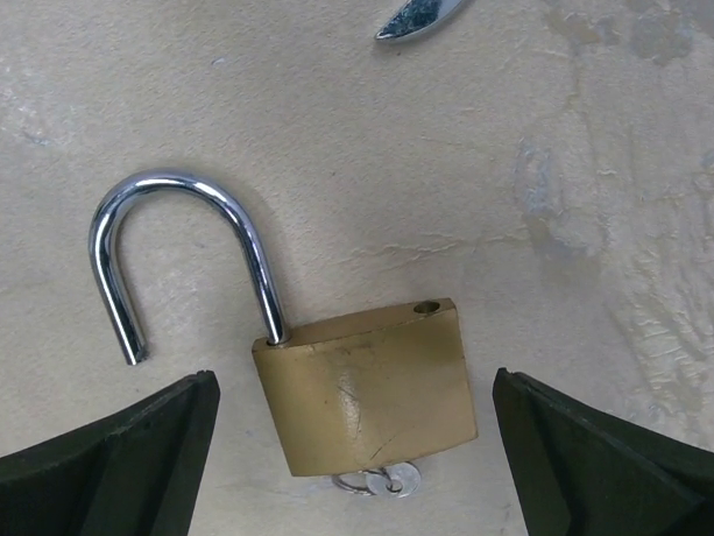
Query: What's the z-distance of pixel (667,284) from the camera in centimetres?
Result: roughly 17.6 cm
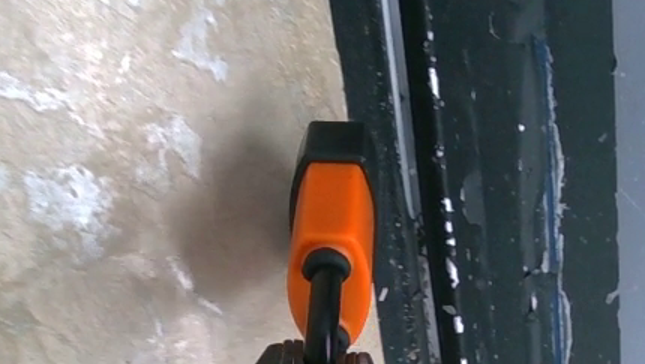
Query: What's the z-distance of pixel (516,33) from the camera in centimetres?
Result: roughly 24.7 cm
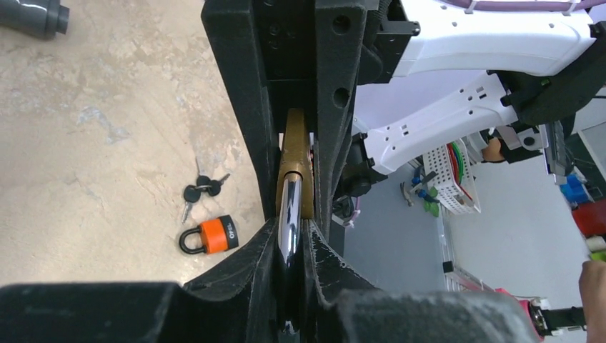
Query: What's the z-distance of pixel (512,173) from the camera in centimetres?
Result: roughly 258.9 cm
